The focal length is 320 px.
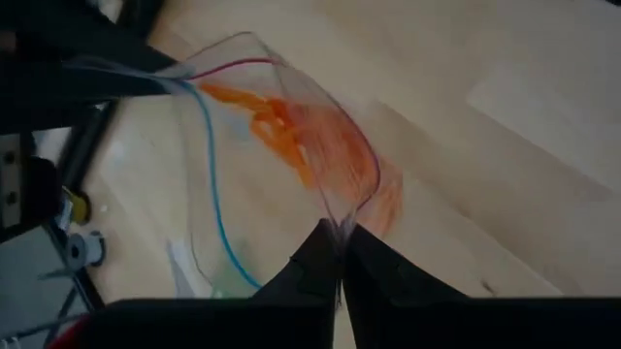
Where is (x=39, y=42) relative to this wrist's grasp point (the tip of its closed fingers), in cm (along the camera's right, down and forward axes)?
(-11.5, -7.1, 1.0)

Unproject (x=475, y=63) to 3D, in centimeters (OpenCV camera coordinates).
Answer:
(15.4, -10.8, 29.5)

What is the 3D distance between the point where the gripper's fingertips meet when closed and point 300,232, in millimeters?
274

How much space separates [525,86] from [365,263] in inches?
11.26

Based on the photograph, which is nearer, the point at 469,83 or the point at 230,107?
the point at 469,83

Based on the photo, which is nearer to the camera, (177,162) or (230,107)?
(230,107)

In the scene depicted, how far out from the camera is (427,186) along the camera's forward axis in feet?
1.025

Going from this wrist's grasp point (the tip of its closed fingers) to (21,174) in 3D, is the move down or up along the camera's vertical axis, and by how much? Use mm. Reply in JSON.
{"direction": "up", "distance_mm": 21}

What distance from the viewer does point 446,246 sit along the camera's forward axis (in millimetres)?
302

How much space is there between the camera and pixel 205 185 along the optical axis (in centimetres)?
45.4

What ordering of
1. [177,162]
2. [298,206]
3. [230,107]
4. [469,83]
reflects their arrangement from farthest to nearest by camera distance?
[177,162] → [230,107] → [298,206] → [469,83]

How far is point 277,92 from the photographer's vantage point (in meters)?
0.396

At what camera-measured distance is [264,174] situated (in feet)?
1.329

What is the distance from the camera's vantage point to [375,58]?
13.43 inches

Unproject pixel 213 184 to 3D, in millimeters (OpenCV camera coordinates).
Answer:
(-140, 10, 446)

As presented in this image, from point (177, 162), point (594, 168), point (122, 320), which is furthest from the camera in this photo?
point (177, 162)

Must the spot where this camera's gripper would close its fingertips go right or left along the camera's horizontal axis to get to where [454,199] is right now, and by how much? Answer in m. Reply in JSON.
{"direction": "right", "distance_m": 0.126}

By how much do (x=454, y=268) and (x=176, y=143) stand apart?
0.418 metres

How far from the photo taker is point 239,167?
0.426 meters

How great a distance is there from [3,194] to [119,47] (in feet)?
0.308

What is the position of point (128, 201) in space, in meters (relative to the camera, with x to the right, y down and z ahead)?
(-0.318, 0.041, 0.539)

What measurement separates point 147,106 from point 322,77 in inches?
12.79

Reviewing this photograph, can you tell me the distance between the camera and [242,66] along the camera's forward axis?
42.6 centimetres

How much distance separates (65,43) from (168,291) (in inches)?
17.85

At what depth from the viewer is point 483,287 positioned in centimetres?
28.7

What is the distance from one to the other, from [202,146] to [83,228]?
345 millimetres
